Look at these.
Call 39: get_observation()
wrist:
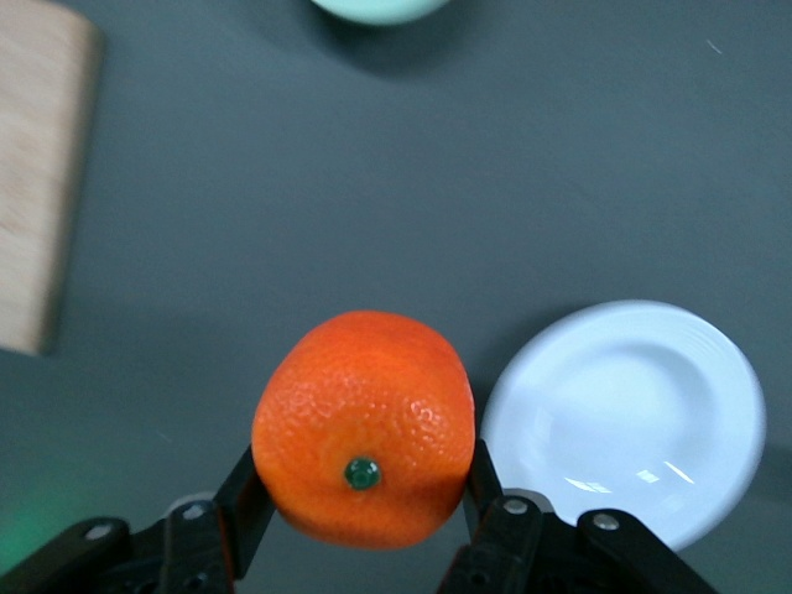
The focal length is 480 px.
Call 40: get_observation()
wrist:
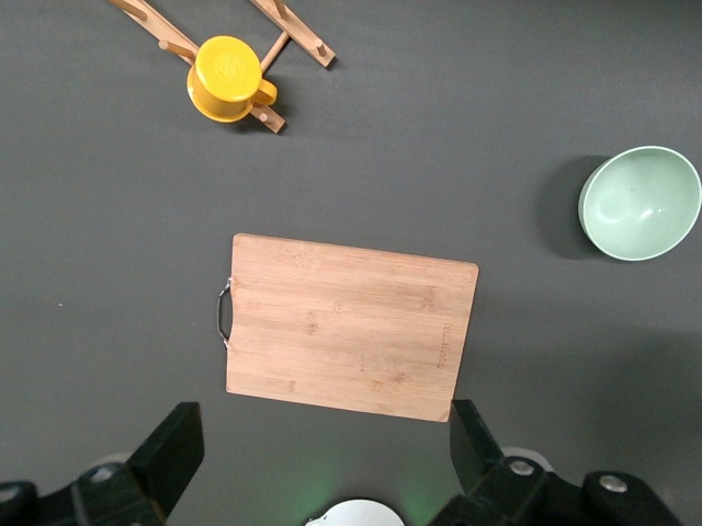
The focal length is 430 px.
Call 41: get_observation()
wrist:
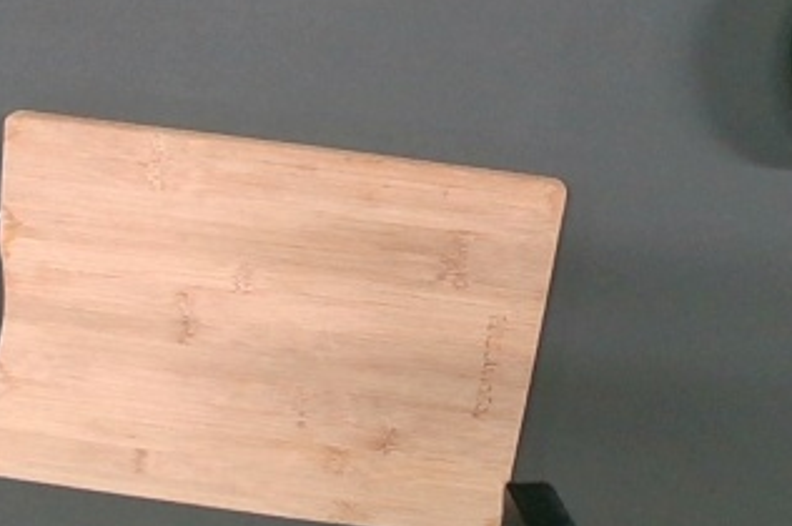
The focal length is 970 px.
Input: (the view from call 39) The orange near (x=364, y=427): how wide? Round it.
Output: 6 cm
